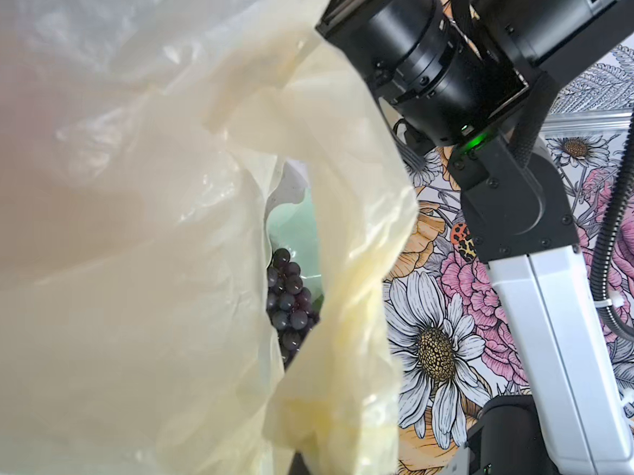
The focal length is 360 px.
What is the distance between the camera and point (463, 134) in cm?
22.1

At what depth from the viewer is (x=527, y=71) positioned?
182 mm

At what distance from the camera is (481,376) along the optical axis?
2.579 feet

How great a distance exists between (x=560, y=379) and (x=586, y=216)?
2.243 ft

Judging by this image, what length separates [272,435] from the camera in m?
0.084

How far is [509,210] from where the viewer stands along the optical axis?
21.2 cm

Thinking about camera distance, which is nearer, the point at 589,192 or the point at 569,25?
the point at 569,25

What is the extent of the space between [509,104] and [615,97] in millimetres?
781

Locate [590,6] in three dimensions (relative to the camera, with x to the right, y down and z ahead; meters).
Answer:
(0.130, -0.102, 0.158)

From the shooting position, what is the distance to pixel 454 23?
204 millimetres

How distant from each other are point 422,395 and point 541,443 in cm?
54.4

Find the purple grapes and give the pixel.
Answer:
(287, 297)

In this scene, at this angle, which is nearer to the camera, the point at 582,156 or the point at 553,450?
the point at 553,450

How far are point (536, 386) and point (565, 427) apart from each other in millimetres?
35

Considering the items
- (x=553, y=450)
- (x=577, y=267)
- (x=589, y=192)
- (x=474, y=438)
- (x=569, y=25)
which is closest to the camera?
(x=569, y=25)

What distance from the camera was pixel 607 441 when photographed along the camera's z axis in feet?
0.855

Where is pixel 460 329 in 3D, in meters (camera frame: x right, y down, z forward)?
(0.322, 0.189, 0.825)

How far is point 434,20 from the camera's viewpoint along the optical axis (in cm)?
17.3
